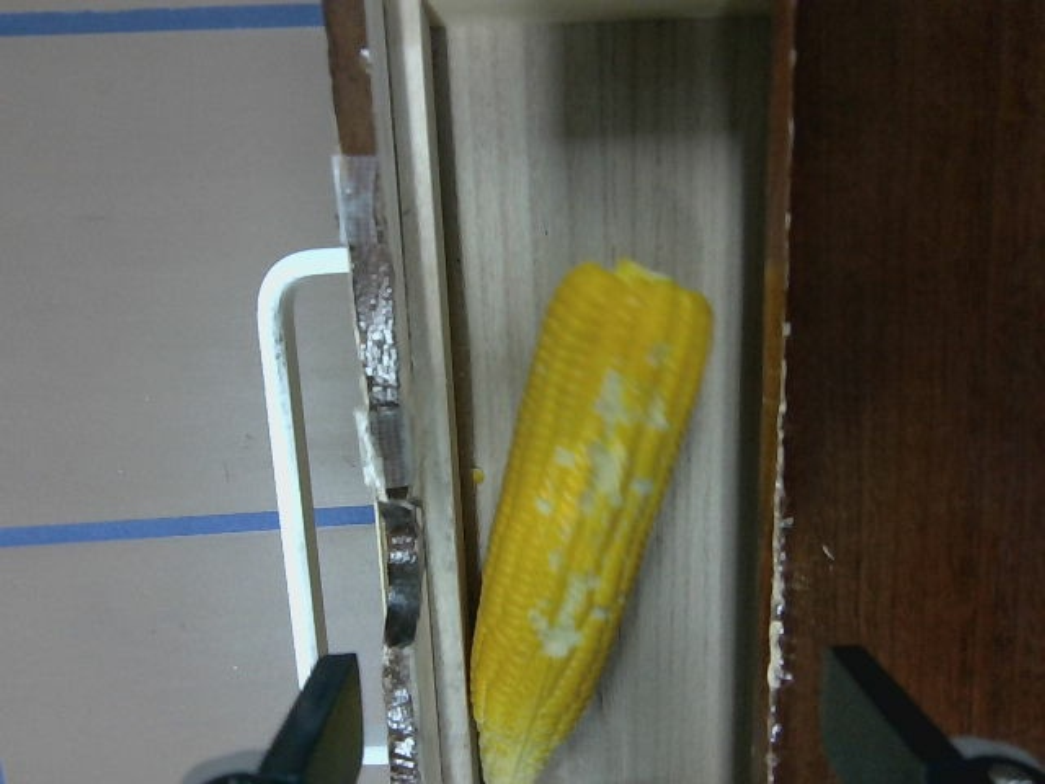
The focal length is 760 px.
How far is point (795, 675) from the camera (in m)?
0.190
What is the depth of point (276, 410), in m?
0.232
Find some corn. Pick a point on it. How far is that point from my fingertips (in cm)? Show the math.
Where the fingertips would meet: pixel (585, 666), depth: about 16.0 cm
Corn: pixel (622, 350), depth: about 20.7 cm
Ahead = object depth - fingertip depth = 20.7 - 16.0 = 4.7 cm
Right of the fingertips: about 1.4 cm
Down from the fingertips: about -7.0 cm
Total distance = sqrt(ahead^2 + right^2 + down^2) = sqrt(4.7^2 + 1.4^2 + (-7.0)^2) = 8.5 cm
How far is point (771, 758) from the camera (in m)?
0.194
